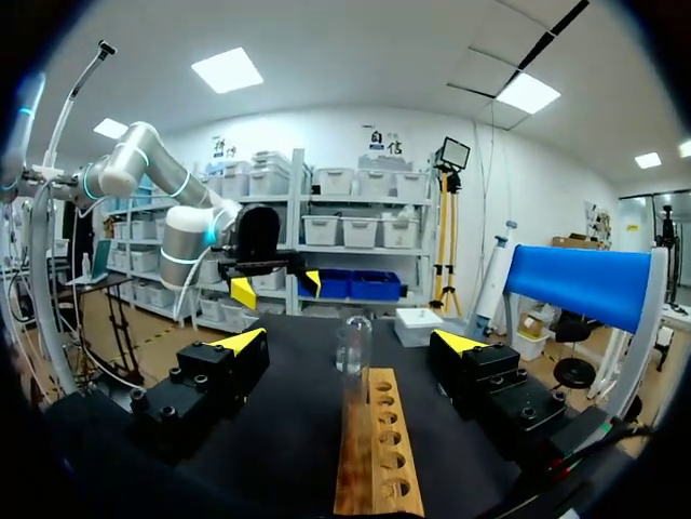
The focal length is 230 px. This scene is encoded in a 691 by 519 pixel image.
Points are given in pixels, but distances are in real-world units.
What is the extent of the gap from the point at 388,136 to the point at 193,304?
9.320 ft

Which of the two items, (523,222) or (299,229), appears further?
(523,222)

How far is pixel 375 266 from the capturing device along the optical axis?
7.856ft

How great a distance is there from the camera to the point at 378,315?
2.21 metres

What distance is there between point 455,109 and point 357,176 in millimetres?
1607

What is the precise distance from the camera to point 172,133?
2431 mm

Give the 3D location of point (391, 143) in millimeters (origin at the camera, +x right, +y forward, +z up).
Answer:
(459, 2319, 1220)

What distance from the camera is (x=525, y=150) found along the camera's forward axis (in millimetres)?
2255

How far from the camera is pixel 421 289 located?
2223 mm

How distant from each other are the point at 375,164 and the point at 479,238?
4.747ft

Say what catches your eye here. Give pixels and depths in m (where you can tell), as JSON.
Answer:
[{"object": "test tube", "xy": [353, 346], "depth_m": 0.148}, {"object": "rack", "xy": [373, 455]}]

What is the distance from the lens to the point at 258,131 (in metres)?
2.38

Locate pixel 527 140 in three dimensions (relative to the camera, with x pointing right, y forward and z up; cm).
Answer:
(255.9, 224.0, 162.2)

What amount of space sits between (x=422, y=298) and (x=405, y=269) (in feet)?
1.76

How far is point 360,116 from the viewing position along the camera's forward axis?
2.32 meters

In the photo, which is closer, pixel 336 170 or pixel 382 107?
pixel 336 170

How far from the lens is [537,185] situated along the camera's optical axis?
2.27 m

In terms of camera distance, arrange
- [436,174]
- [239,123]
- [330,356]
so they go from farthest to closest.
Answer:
[239,123], [436,174], [330,356]
